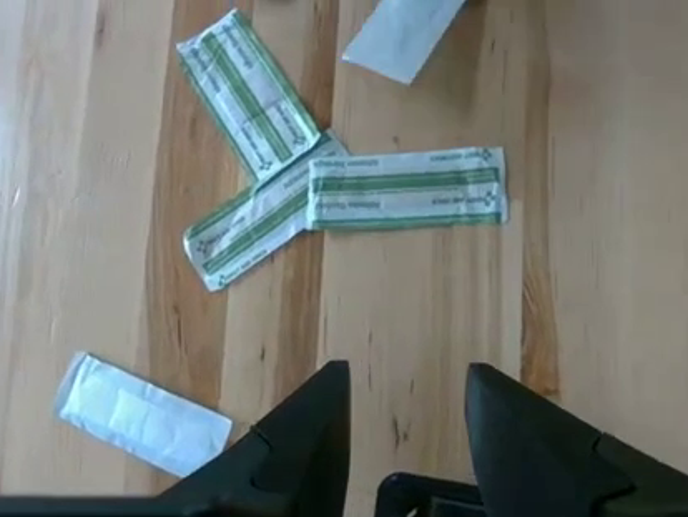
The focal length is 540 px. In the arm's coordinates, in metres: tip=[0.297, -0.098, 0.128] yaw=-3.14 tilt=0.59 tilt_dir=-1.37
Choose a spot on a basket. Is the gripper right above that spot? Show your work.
Basket: at (426, 504)
Going straight down, the gripper lands at: (429, 412)
Error right in the image: about -0.002 m
Error up in the image: about -0.038 m
Image right, in the arm's axes = (cos(yaw), sin(yaw)) = (cos(-3.14), sin(-3.14)) = (-1.000, -0.002)
Image up, in the arm's axes = (-sin(yaw), cos(yaw)) = (0.002, -1.000)
Move = error right * image right + error up * image up = -0.002 * (-1.000, -0.002) + (-0.038) * (0.002, -1.000) = (0.002, 0.038) m
Target = tip + move = (0.297, -0.098) + (0.002, 0.038) = (0.299, -0.060) m
Distance to move = sqrt(0.002^2 + 0.038^2) = 0.038 m
Lined up (within 0.02 m)? 0.038 >= 0.02, so no
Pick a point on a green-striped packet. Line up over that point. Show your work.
Green-striped packet: at (250, 97)
Going straight down, the gripper lands at: (429, 412)
Error right in the image: about -0.083 m
Error up in the image: about 0.150 m
Image right, in the arm's axes = (cos(yaw), sin(yaw)) = (cos(-3.14), sin(-3.14)) = (-1.000, -0.002)
Image up, in the arm's axes = (-sin(yaw), cos(yaw)) = (0.002, -1.000)
Move = error right * image right + error up * image up = -0.083 * (-1.000, -0.002) + 0.150 * (0.002, -1.000) = (0.083, -0.150) m
Target = tip + move = (0.297, -0.098) + (0.083, -0.150) = (0.380, -0.248) m
Distance to move = sqrt(0.083^2 + (-0.150)^2) = 0.171 m
Already lined up (within 0.02 m)? 0.171 >= 0.02, so no
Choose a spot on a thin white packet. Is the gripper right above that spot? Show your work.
Thin white packet: at (113, 404)
Going straight down, the gripper lands at: (429, 412)
Error right in the image: about -0.148 m
Error up in the image: about 0.003 m
Image right, in the arm's axes = (cos(yaw), sin(yaw)) = (cos(-3.14), sin(-3.14)) = (-1.000, -0.002)
Image up, in the arm's axes = (-sin(yaw), cos(yaw)) = (0.002, -1.000)
Move = error right * image right + error up * image up = -0.148 * (-1.000, -0.002) + 0.003 * (0.002, -1.000) = (0.148, -0.003) m
Target = tip + move = (0.297, -0.098) + (0.148, -0.003) = (0.445, -0.101) m
Distance to move = sqrt(0.148^2 + (-0.003)^2) = 0.148 m
Lined up (within 0.02 m)? 0.148 >= 0.02, so no
